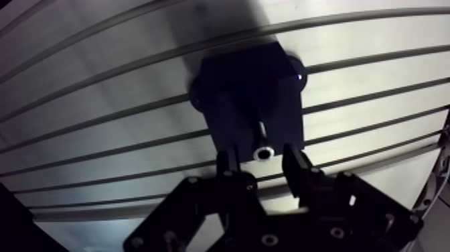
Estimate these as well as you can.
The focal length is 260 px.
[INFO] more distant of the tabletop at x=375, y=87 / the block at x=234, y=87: The tabletop
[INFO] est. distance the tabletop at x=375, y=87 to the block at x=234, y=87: 18.5 cm
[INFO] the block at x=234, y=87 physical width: 7.5 cm
